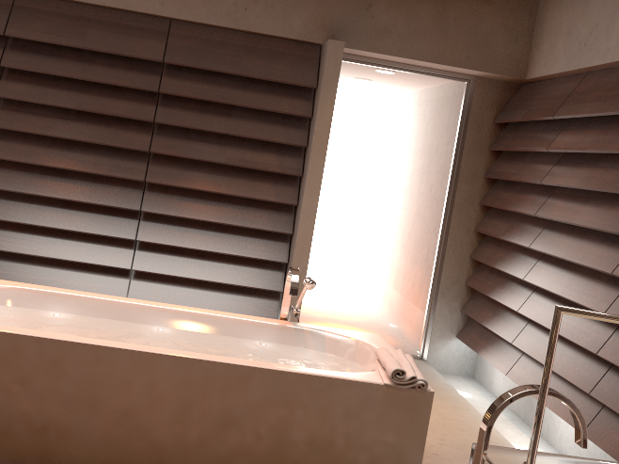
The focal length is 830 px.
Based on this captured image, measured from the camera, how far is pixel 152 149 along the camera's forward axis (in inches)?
204

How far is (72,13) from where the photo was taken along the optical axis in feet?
16.9

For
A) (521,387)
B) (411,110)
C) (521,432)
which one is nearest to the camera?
(521,387)

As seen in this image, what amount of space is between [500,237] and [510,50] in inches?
48.7

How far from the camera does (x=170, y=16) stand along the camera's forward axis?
5192mm

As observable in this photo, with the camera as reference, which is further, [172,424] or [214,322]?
[214,322]

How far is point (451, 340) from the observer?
591 cm

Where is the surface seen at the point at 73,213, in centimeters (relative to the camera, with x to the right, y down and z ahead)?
(-149, -12, 523)

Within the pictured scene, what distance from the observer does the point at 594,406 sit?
13.2 ft

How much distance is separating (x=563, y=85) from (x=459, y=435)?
217 cm

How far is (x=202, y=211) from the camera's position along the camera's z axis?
17.4ft

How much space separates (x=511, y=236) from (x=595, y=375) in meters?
1.35

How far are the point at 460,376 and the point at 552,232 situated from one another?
5.23 feet

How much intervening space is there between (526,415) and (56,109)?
3.42 meters

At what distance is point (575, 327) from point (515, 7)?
90.0 inches

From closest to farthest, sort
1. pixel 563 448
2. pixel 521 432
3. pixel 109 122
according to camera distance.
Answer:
pixel 563 448, pixel 521 432, pixel 109 122

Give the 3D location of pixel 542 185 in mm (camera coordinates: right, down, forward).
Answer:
(1393, -278, 5062)

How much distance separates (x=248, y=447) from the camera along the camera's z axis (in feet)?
9.80

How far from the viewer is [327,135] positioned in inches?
203

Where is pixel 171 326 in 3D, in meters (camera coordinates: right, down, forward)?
(-0.61, 0.42, 3.70)

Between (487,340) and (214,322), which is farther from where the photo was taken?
(487,340)

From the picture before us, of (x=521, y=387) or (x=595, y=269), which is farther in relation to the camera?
(x=595, y=269)

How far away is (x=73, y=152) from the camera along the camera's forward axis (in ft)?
17.0
